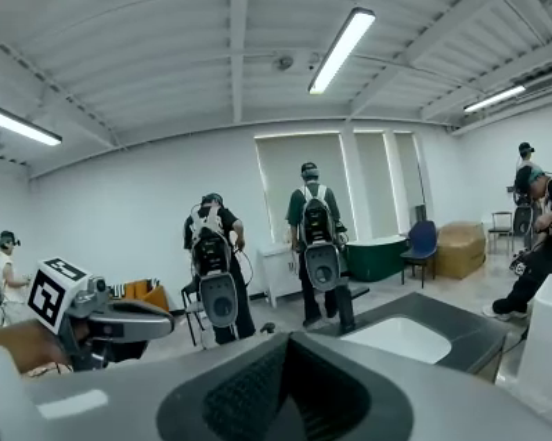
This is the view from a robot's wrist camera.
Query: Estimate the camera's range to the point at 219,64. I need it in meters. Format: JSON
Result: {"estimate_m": 1.94}
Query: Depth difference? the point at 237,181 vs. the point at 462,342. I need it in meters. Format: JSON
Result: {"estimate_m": 2.81}
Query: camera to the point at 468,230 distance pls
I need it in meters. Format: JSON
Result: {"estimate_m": 2.36}
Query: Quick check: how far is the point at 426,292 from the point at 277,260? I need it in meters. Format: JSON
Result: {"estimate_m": 2.02}
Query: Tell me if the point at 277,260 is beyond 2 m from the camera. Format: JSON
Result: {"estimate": true}
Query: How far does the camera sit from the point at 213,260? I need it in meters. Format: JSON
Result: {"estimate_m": 1.82}
